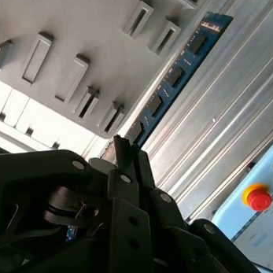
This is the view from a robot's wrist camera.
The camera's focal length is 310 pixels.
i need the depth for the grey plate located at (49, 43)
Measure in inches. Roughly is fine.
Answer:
14 inches.
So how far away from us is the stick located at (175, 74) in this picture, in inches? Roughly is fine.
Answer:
6 inches.
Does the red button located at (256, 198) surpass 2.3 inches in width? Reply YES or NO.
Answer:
NO.
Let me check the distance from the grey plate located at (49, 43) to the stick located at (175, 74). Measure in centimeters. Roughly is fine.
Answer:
23 centimeters.
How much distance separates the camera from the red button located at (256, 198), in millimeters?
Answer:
402 millimeters.
